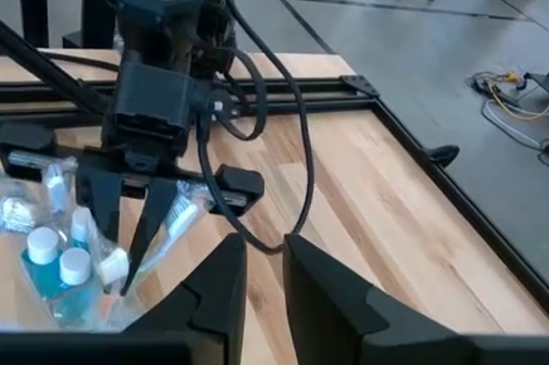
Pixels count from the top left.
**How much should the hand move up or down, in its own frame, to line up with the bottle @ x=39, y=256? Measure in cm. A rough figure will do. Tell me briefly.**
A correction of 11 centimeters down.

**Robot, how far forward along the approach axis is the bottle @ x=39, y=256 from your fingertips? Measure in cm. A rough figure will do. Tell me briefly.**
18 centimeters along the approach axis.

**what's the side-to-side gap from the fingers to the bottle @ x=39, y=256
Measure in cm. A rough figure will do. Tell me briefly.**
15 centimeters to the left, more or less.

